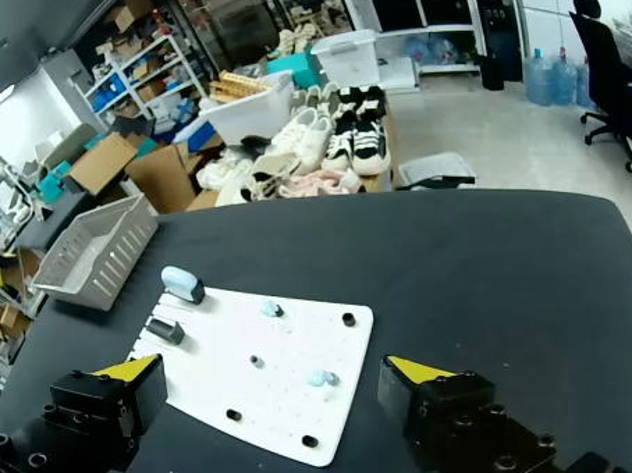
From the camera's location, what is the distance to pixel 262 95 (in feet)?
3.498

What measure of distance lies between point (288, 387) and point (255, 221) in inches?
10.71

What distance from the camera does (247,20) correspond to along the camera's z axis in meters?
2.992

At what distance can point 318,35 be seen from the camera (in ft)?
4.733

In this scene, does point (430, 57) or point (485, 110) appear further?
point (430, 57)

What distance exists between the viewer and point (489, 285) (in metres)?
0.264

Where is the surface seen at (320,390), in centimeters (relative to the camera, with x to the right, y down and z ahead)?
(0.8, 13.7, 23.7)

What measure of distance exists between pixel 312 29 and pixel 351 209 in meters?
1.468

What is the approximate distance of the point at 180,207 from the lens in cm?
159.4

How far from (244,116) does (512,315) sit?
120.6 centimetres

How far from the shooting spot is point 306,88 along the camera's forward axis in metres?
1.315

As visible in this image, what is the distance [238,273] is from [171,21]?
3.635 m

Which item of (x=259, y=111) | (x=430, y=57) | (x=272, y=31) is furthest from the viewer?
(x=272, y=31)

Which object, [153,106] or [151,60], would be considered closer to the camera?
[151,60]

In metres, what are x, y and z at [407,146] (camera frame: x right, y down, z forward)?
(0.625, -0.602, 1.855)

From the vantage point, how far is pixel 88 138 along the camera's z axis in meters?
2.543

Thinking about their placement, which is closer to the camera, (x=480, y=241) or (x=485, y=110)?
(x=480, y=241)

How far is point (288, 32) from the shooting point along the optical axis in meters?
1.265

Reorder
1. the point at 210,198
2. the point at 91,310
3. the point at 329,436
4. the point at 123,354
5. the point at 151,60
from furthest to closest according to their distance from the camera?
the point at 151,60, the point at 210,198, the point at 91,310, the point at 123,354, the point at 329,436

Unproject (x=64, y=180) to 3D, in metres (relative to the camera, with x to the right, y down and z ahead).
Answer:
(-1.314, -0.330, 1.119)

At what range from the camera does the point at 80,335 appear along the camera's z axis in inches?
15.42

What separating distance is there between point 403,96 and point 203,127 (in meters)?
1.802

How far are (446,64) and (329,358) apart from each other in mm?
3080
